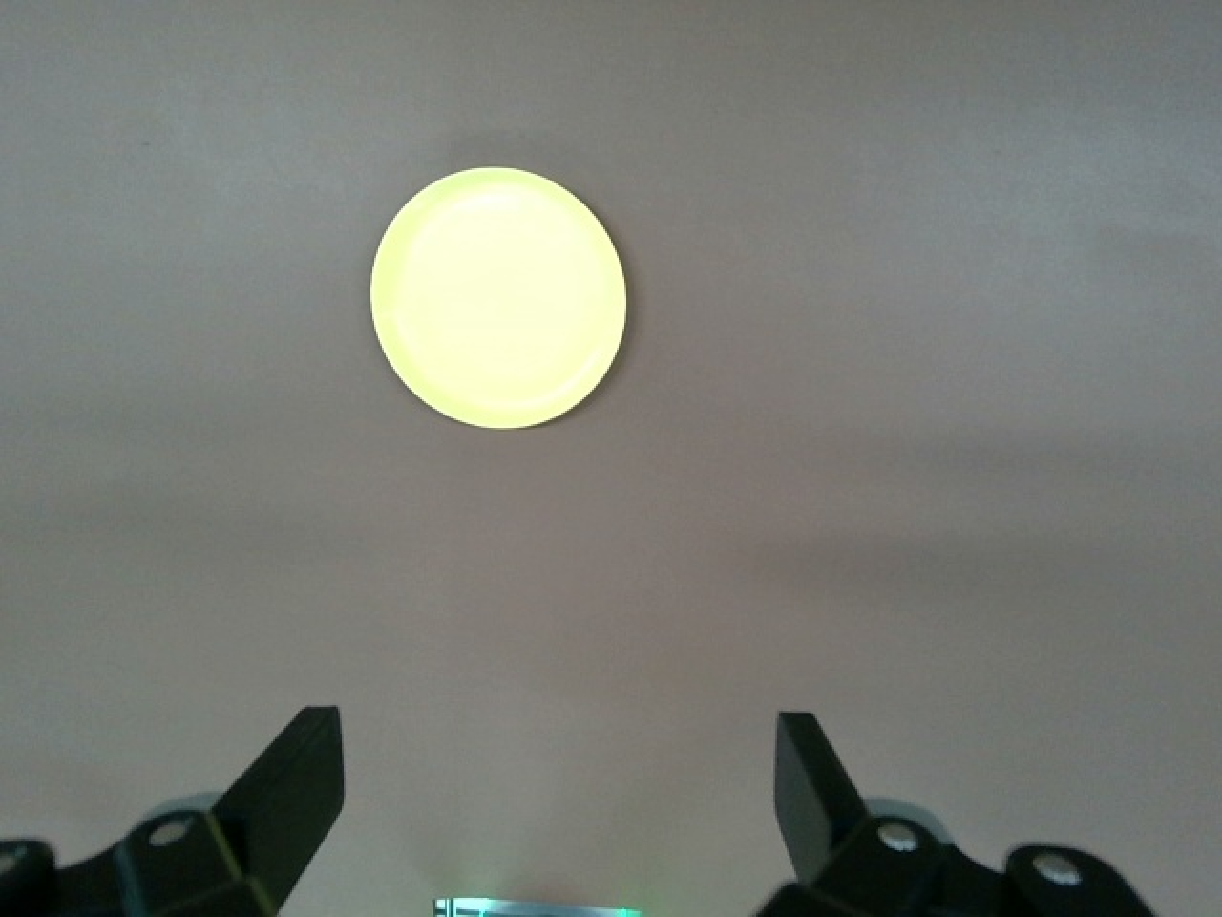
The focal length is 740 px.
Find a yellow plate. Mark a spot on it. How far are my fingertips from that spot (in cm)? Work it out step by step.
Where the fingertips would meet: at (567, 730), depth ≈ 16.4 cm
Yellow plate: at (499, 297), depth ≈ 54.4 cm
Ahead = object depth - fingertip depth = 54.4 - 16.4 = 38.0 cm
Right of the fingertips ≈ -7.5 cm
Down from the fingertips ≈ -18.1 cm
Straight-line distance = √(ahead² + right² + down²) = √(38.0² + (-7.5)² + (-18.1)²) = 42.8 cm
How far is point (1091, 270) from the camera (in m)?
0.527
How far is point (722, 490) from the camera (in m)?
0.577
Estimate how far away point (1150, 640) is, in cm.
59.3
